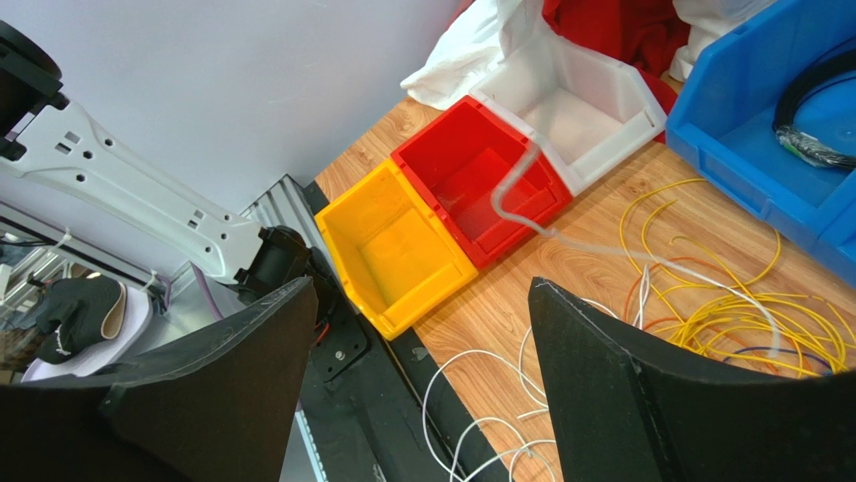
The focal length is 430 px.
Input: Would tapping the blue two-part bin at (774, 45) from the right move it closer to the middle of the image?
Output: yes
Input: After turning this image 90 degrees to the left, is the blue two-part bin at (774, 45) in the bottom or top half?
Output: top
